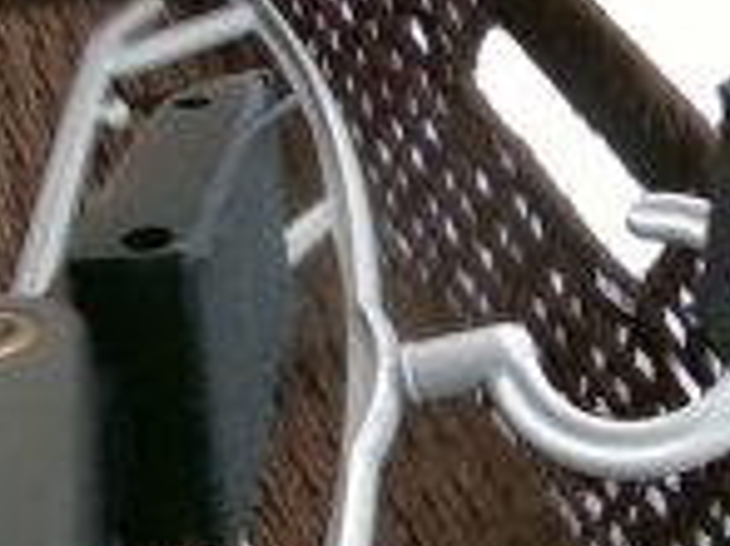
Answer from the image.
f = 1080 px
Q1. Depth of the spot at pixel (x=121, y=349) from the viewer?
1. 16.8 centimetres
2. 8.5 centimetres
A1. 2

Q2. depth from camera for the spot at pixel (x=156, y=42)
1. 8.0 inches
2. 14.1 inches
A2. 2

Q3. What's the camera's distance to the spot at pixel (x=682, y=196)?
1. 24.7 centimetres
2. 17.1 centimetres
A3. 1

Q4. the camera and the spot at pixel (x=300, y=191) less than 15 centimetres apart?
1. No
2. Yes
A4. 1

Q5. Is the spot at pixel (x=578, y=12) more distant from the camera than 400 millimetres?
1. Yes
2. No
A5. 2

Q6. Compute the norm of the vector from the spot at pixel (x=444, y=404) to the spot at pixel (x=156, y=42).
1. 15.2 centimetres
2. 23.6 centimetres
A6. 1

